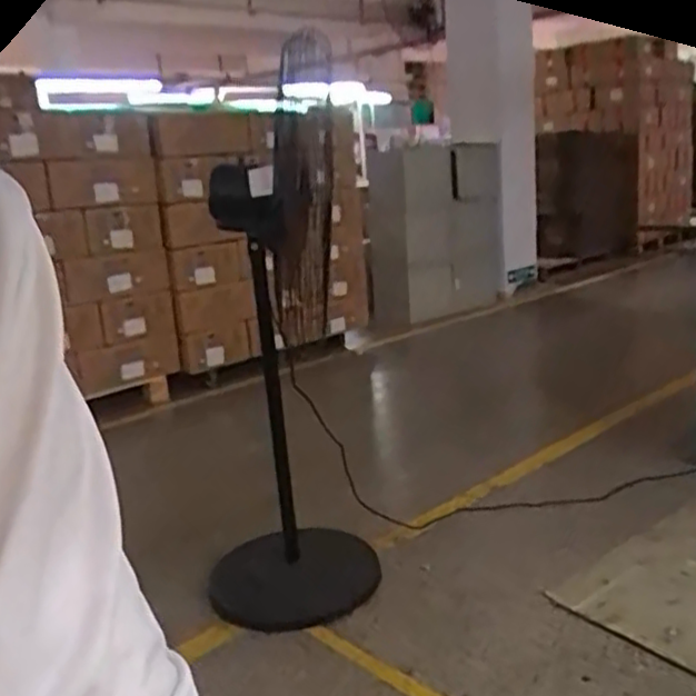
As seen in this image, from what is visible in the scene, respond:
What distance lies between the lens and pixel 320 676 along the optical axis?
1596 mm

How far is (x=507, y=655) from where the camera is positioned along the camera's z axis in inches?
69.48

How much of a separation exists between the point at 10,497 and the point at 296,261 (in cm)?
148.8

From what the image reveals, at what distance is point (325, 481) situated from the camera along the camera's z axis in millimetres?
2051

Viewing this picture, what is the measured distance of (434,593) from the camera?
6.310ft

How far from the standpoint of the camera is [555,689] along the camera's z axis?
1.67m

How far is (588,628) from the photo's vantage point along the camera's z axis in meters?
1.75

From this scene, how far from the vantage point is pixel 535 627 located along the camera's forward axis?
5.910 feet

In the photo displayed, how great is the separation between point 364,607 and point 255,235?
95.1 centimetres

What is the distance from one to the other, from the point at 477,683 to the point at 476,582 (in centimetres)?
27.9

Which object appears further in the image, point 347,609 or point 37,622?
point 347,609

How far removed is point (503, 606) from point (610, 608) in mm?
258

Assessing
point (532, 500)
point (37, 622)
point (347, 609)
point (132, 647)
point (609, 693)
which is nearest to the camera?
point (37, 622)

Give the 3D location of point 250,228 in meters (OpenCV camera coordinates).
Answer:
(-0.227, -0.279, 1.741)

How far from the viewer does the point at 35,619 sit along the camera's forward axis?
255mm

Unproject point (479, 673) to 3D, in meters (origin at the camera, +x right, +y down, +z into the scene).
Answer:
(0.306, 0.755, 1.731)

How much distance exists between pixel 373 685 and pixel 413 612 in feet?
1.04

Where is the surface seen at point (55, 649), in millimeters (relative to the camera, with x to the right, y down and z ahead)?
(-102, 105, 260)

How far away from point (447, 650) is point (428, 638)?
54 millimetres

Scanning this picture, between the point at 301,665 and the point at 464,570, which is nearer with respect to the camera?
the point at 301,665

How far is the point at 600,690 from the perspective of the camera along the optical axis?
1.63 meters

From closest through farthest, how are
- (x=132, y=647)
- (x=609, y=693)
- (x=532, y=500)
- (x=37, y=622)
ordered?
(x=37, y=622), (x=132, y=647), (x=609, y=693), (x=532, y=500)

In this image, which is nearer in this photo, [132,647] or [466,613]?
[132,647]
